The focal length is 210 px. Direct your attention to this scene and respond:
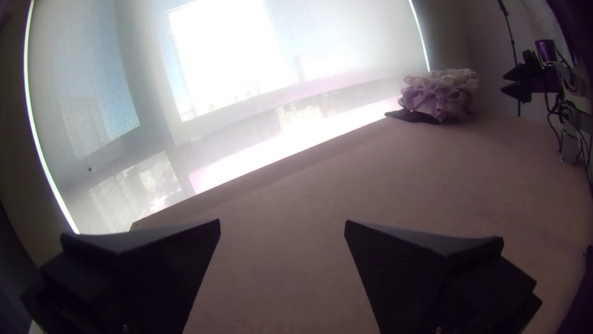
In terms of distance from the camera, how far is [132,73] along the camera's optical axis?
1.581 ft

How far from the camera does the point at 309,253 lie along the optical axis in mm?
242

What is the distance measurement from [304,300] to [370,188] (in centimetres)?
21.4

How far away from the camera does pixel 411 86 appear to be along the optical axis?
577 mm

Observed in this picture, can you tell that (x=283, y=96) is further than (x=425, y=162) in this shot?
Yes

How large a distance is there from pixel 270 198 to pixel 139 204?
502 millimetres

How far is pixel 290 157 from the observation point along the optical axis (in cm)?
54.7

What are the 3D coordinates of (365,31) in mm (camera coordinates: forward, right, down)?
(719, 363, -600)

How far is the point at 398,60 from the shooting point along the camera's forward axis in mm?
823

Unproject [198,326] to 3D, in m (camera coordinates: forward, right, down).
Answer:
(0.171, -0.089, 0.167)

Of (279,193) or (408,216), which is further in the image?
(279,193)

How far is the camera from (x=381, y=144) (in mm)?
470

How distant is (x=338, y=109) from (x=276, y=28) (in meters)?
0.380

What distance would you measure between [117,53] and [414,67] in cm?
130.6

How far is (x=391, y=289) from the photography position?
6.2cm

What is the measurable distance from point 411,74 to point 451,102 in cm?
53.5

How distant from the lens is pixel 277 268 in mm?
234

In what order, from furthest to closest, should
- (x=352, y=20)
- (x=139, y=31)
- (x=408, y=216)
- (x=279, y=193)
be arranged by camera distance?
(x=352, y=20), (x=139, y=31), (x=279, y=193), (x=408, y=216)

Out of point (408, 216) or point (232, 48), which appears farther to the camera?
point (232, 48)

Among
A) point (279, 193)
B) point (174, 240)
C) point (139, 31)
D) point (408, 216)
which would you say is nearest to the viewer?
point (174, 240)

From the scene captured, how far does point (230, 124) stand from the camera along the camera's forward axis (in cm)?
64.6

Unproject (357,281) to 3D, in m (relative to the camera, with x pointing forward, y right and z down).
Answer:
(0.186, 0.078, 0.112)

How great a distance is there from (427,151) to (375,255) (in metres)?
0.412
